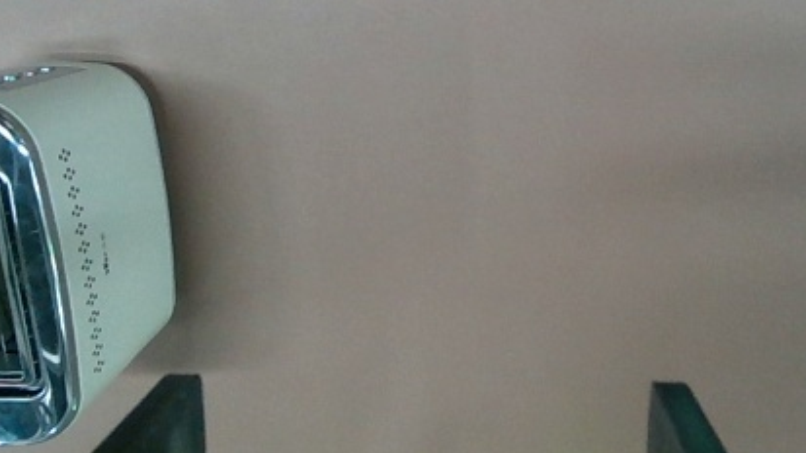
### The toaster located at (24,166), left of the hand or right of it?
Left

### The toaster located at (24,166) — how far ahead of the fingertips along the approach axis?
About 31.8 centimeters

